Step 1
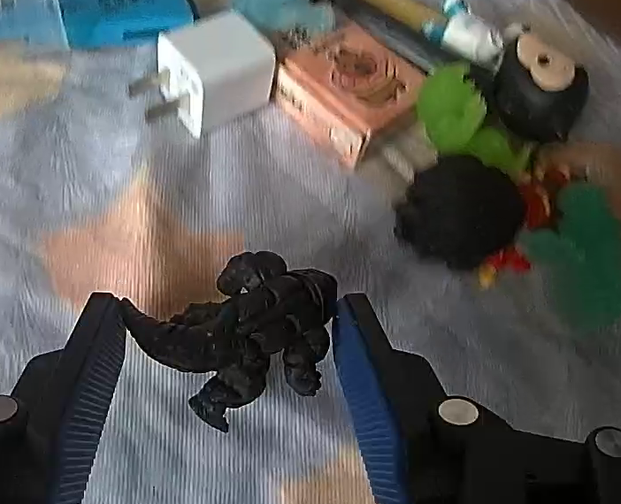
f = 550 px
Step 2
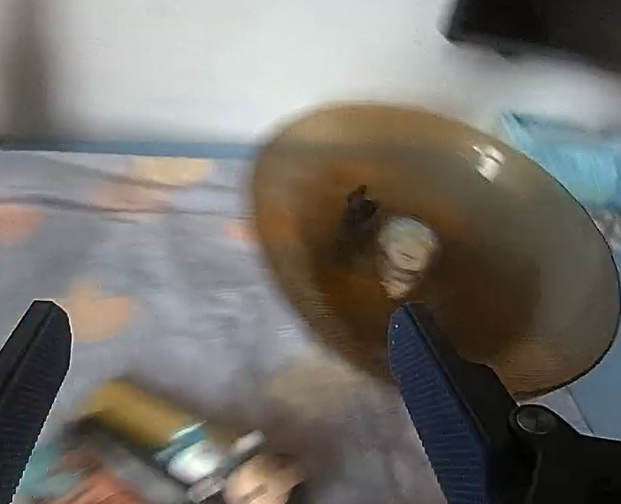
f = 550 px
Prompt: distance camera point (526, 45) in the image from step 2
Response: It's about 34.7 cm away.

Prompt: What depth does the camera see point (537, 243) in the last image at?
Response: Roughly 39.4 cm from the viewpoint.

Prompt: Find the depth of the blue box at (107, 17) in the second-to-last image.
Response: 16.4 cm from the camera.

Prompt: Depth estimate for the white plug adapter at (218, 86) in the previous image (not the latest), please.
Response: Approximately 14.9 cm.

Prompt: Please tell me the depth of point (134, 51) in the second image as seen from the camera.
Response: Close to 36.8 cm.

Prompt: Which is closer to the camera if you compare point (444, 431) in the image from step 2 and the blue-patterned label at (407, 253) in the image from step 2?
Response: Point (444, 431) in the image from step 2 is nearer the lens.

